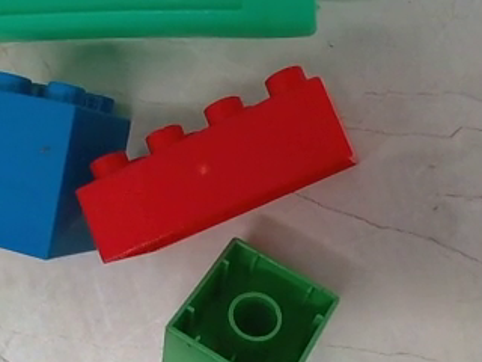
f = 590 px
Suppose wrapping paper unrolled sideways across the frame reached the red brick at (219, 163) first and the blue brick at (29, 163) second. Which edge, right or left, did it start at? right
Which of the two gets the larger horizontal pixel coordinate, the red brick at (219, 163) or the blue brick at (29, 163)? the red brick
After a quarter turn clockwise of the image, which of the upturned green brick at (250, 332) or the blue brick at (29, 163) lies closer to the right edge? the blue brick
